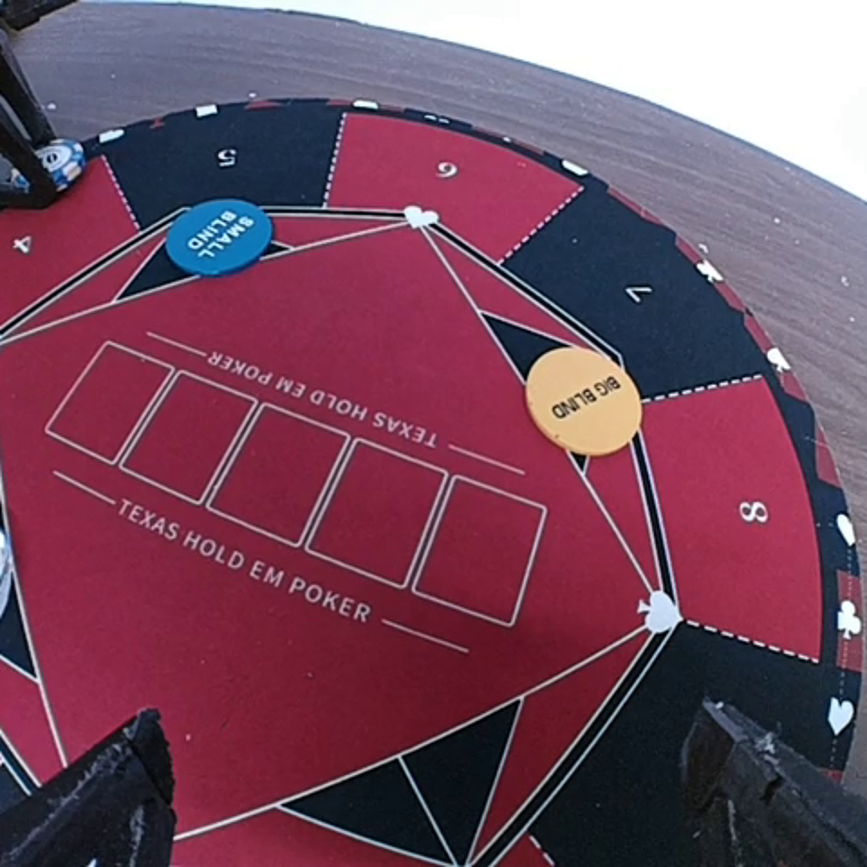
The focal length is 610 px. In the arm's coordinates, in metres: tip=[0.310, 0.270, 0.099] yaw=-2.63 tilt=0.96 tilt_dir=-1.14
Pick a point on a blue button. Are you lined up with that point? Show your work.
Blue button: at (217, 239)
Going straight down, the gripper lands at: (401, 759)
Error right in the image ~ -0.083 m
Error up in the image ~ 0.203 m
Image right, in the arm's axes = (cos(yaw), sin(yaw)) = (cos(-2.63), sin(-2.63)) = (-0.872, -0.490)
Image up, in the arm's axes = (-sin(yaw), cos(yaw)) = (0.490, -0.872)
Move = error right * image right + error up * image up = -0.083 * (-0.872, -0.490) + 0.203 * (0.490, -0.872) = (0.172, -0.136) m
New position = tip + move = (0.310, 0.270) + (0.172, -0.136) = (0.482, 0.134) m
Length of the move = sqrt(0.172**2 + (-0.136)**2) = 0.219 m
Lined up (within 0.02 m)? 0.219 >= 0.02, so no
